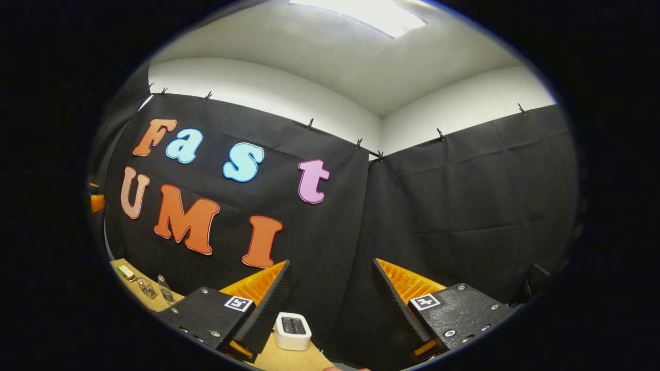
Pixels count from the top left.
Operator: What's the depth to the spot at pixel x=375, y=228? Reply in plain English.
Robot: The spot at pixel x=375, y=228 appears at a camera distance of 0.849 m.
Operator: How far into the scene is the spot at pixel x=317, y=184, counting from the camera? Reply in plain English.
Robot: In this image, the depth of the spot at pixel x=317, y=184 is roughly 0.815 m.
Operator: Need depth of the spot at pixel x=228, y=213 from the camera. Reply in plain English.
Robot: The camera sees the spot at pixel x=228, y=213 at a depth of 0.588 m.
